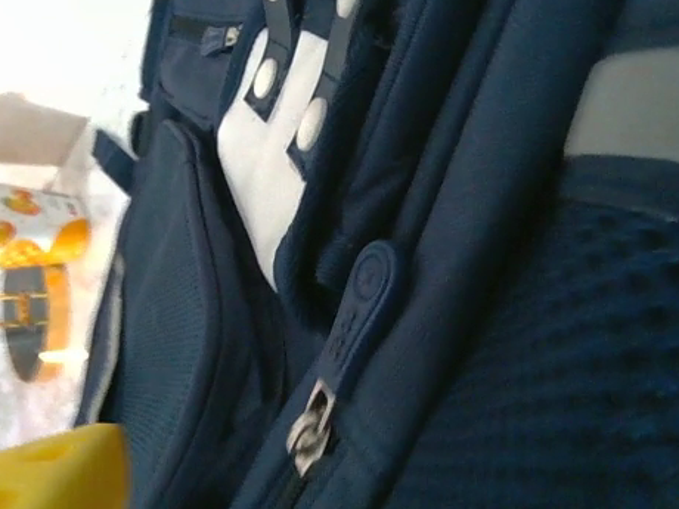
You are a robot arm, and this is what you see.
How far from the surface at (437, 381) is the surface at (101, 46)? Answer in m. Number only. 0.448
Depth of the surface at (101, 46) minus depth of the surface at (437, 381)? Answer in m. Number only. 0.349
How far is the surface at (68, 292) from me, looking through this camera? Answer in m. Number only. 0.547
As seen in the photo, which lies farther from the camera: the surface at (42, 478) or the surface at (12, 422)? surface at (12, 422)
Of the surface at (11, 108) and the surface at (61, 362), which is a longer way from the camera? surface at (61, 362)
Find the real distance, not the image one, between the surface at (42, 478) and the surface at (12, 422). Answer in m. Number only. 0.718
Work out how far the surface at (61, 362) is from the surface at (11, 108). Answer in m. Number only. 0.247
